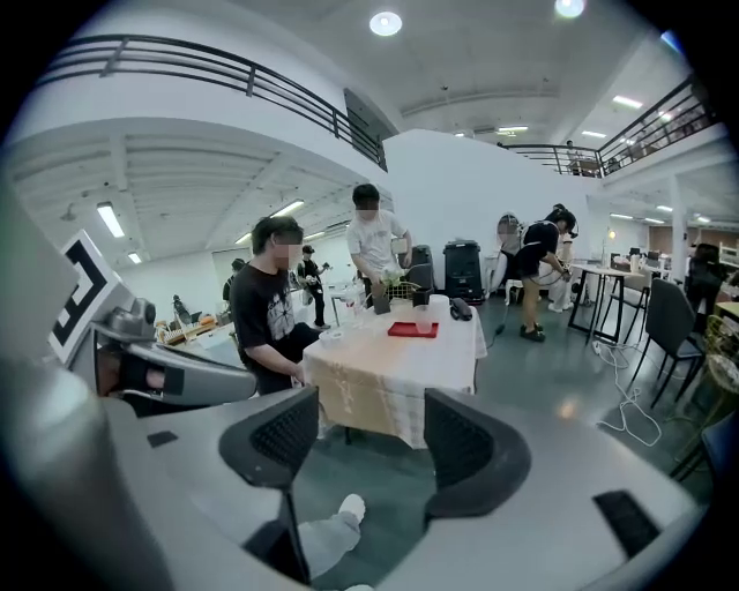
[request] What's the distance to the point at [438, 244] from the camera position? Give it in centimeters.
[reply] 325.9 centimeters
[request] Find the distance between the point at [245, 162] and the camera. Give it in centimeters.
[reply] 163.3 centimeters
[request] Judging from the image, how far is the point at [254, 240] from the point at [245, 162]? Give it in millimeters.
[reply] 2095 millimeters
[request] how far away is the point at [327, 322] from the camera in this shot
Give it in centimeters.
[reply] 330.9 centimeters
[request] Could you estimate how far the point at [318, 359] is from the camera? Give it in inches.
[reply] 23.9 inches
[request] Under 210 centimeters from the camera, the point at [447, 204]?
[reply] no
